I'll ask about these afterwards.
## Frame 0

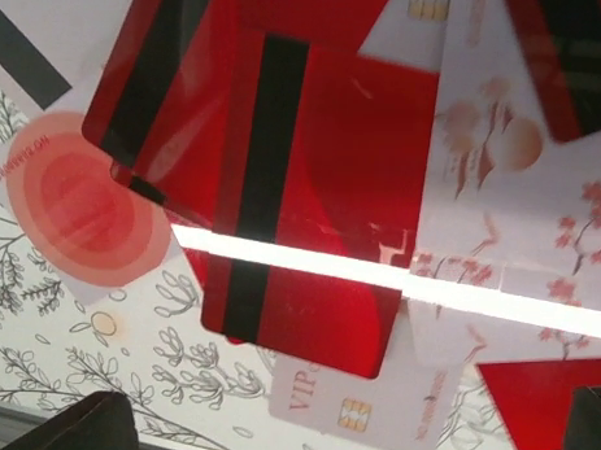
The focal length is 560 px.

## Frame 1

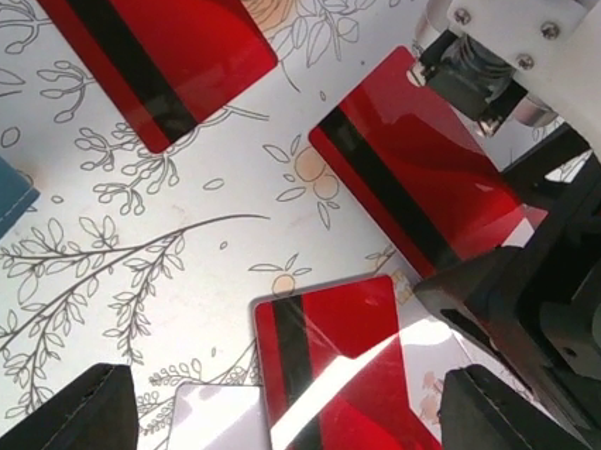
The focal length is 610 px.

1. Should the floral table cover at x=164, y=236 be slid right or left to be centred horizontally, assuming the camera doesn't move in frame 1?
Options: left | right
right
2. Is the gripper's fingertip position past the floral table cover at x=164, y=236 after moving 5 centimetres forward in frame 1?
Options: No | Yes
No
